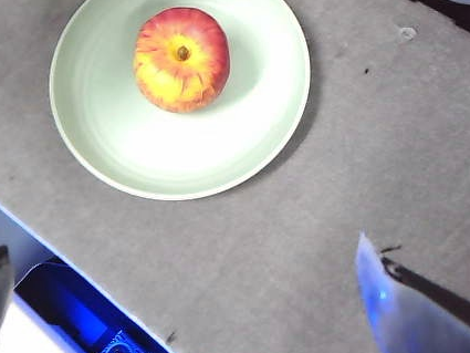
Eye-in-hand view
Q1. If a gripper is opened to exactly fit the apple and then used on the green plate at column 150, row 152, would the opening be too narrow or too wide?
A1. too narrow

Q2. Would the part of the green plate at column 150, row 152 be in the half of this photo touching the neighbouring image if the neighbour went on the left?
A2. yes

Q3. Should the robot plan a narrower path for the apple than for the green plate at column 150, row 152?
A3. yes

